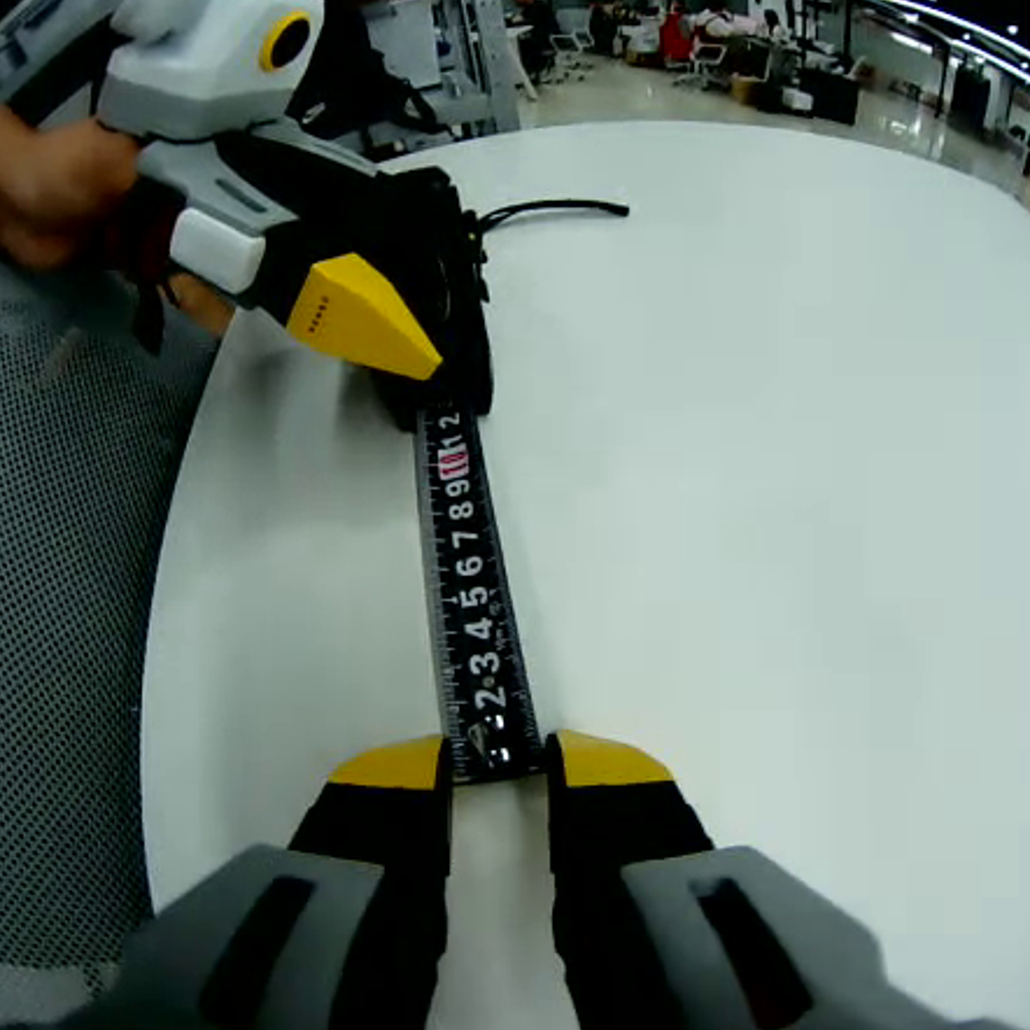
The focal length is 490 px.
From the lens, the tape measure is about 4.5 in away.
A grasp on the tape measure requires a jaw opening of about 0.9 in.
